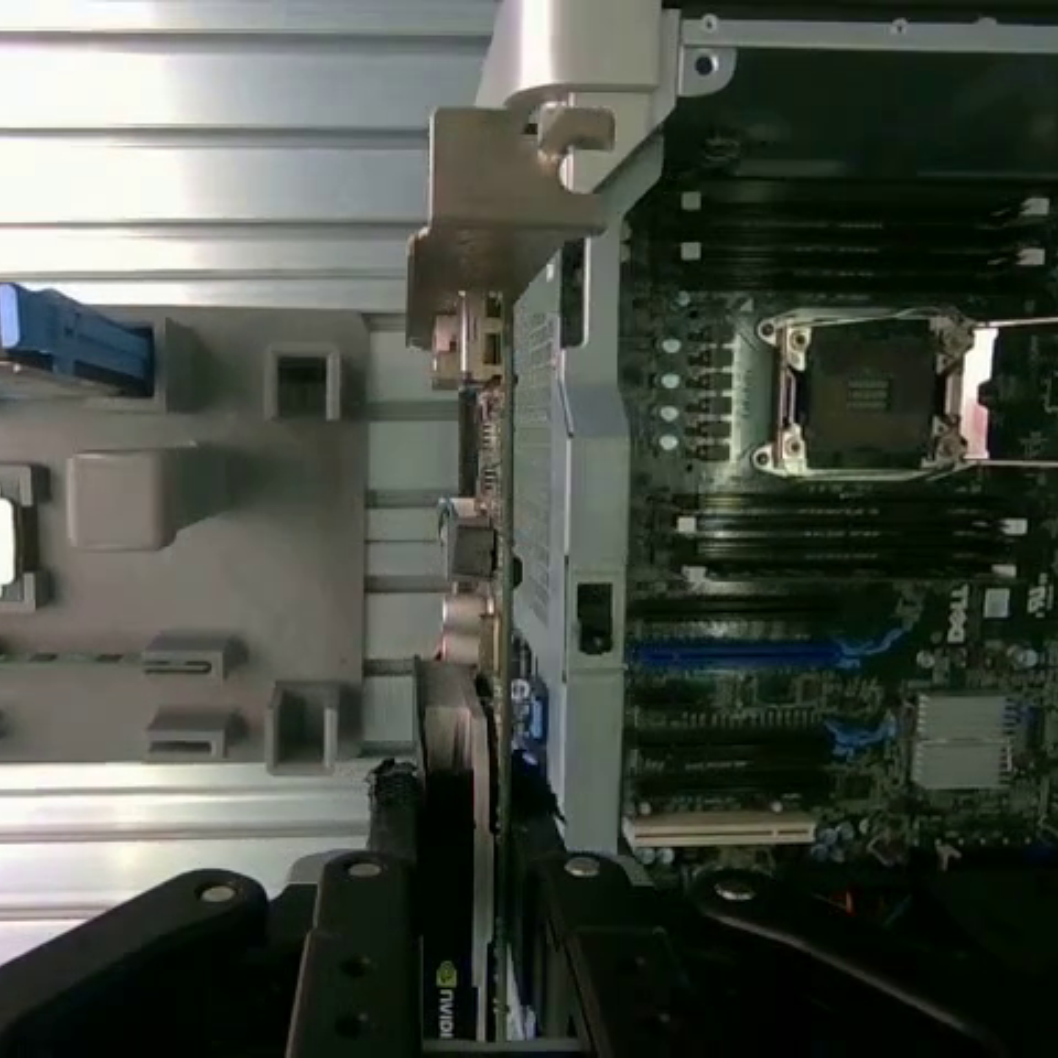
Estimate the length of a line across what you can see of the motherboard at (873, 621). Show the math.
Physical span ≈ 31.0 cm
Endpoints: (873, 184), (873, 867)
Span in pixels = 867 − 184 = 683 px
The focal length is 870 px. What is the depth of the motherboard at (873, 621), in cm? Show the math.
Depth = focal length × physical span ÷ span in pixels = 870 × 31.0 ÷ 683 = 39.5 cm
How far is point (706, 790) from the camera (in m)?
0.401
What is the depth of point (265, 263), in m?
0.386
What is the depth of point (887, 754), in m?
0.403
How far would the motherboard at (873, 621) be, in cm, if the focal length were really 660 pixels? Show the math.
Depth = focal length × physical span ÷ span in pixels = 660 × 31.0 ÷ 683 = 30.0 cm
